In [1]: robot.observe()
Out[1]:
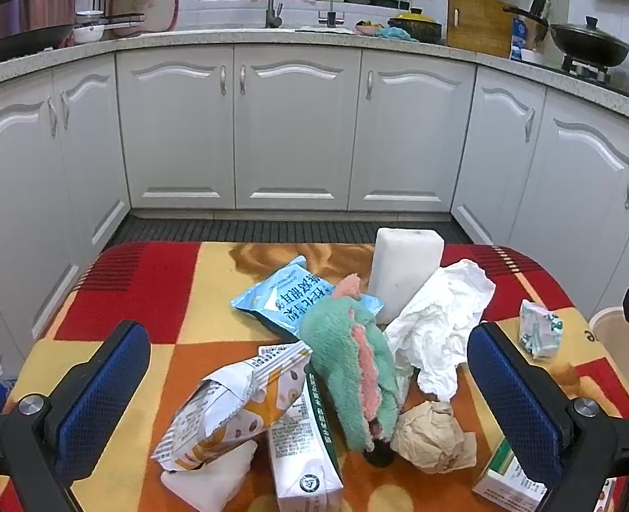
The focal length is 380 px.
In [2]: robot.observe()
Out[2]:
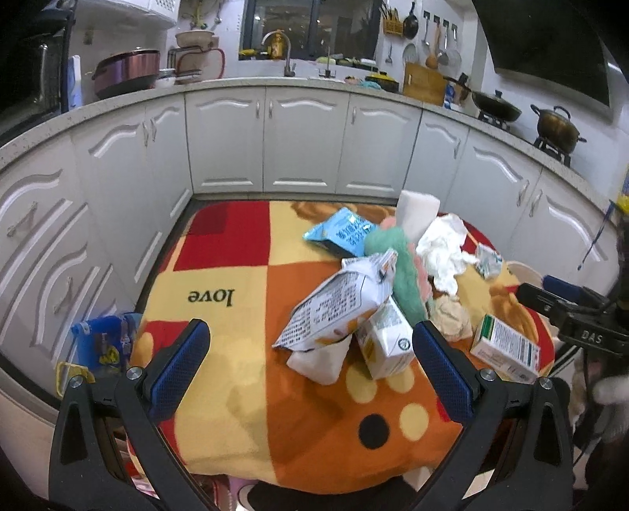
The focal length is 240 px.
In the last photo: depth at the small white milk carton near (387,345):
17 cm
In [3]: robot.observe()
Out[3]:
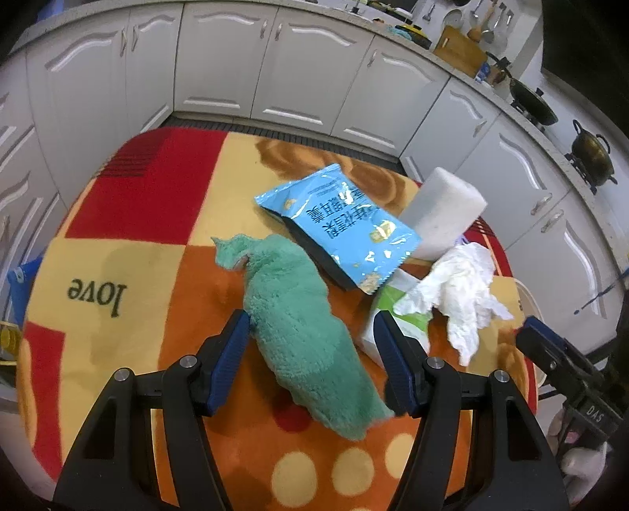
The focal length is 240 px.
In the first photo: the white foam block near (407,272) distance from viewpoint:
32 cm
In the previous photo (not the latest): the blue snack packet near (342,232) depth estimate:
31 cm
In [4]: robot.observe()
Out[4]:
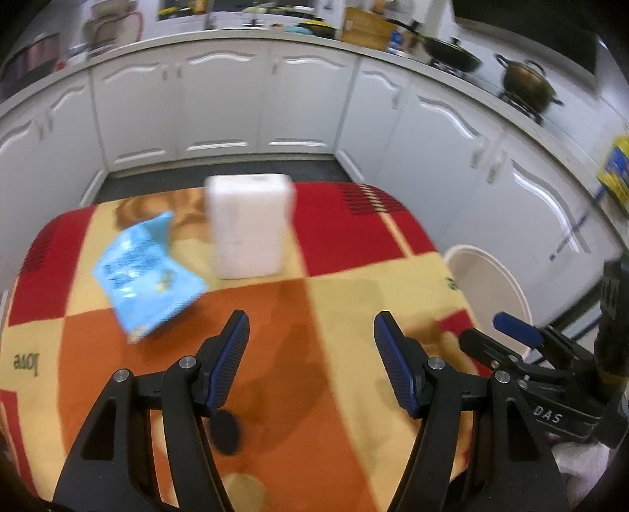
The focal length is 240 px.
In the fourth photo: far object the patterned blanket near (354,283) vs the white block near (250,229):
the patterned blanket
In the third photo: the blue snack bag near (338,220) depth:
18 cm
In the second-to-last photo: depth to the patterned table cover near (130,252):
15 cm
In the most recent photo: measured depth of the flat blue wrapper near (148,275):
16 cm
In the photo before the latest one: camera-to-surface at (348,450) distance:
12 cm
